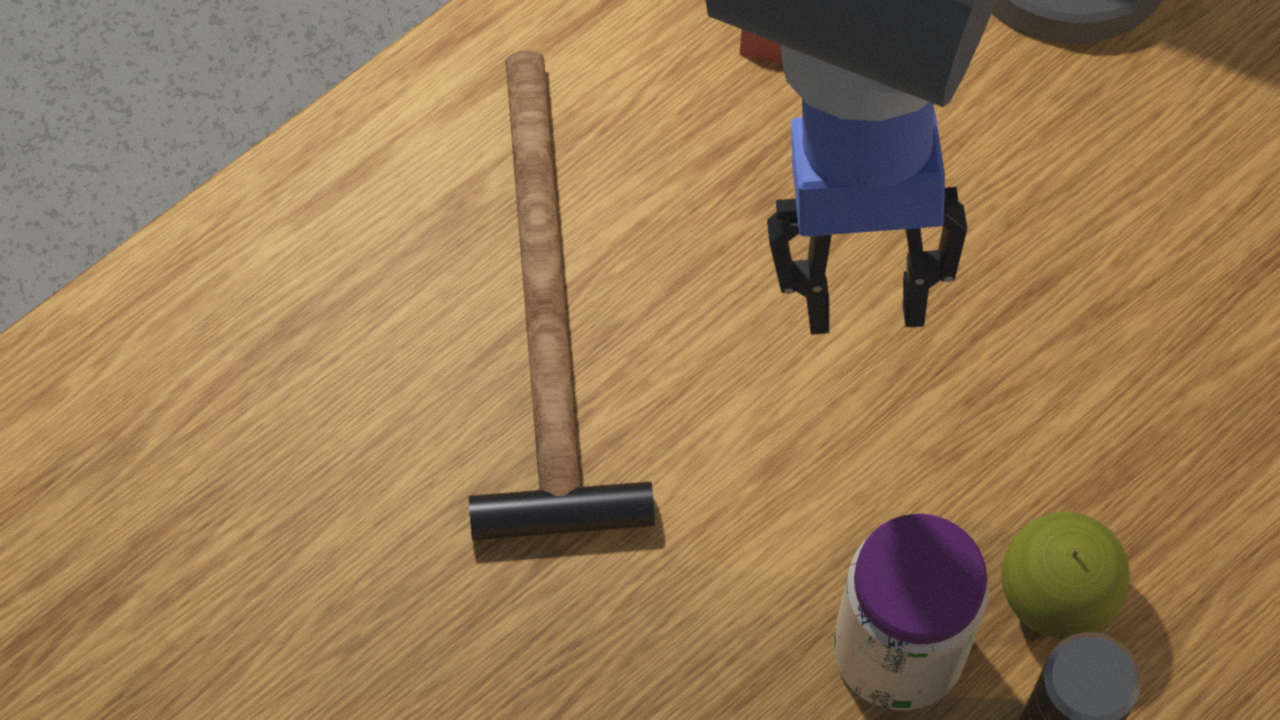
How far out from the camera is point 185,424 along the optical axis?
5.803 feet

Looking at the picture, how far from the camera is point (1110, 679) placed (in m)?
1.571

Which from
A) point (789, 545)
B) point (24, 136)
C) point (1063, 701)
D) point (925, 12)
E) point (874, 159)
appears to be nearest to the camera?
point (925, 12)

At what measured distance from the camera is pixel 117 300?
5.909ft

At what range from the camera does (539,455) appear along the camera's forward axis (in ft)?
5.716

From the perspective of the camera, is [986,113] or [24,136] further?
[24,136]

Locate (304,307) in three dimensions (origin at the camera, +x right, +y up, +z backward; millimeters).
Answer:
(-209, 33, -1801)

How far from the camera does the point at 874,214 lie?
144.2 cm

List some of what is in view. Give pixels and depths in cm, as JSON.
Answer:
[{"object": "jar", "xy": [910, 611], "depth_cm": 158.3}]

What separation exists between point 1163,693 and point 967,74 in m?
0.427

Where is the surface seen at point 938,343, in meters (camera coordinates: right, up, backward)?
(0.185, 0.010, -1.795)

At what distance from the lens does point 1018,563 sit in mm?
1679

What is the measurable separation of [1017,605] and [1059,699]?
12.5cm

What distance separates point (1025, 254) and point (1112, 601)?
0.255 m

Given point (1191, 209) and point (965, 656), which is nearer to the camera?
point (965, 656)

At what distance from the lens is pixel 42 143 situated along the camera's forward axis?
2.576 meters

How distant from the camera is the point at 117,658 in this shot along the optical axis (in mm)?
1709

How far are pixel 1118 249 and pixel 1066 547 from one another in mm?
241
